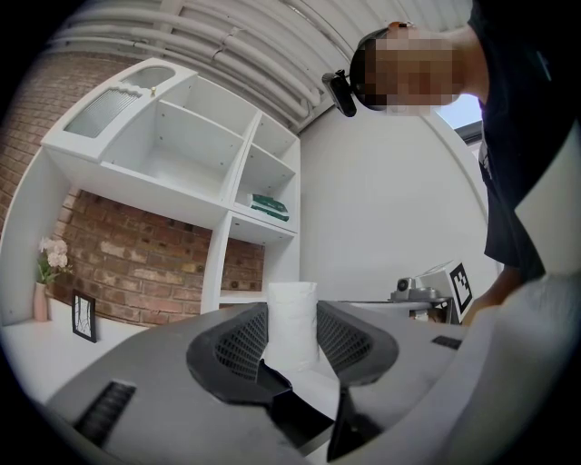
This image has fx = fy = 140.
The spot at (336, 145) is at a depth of 1014 millimetres.
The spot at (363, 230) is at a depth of 705 millimetres.
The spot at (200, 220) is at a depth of 468 millimetres.
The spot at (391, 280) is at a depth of 536 millimetres.
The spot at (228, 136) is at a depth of 470 millimetres.
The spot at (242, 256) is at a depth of 702 millimetres.
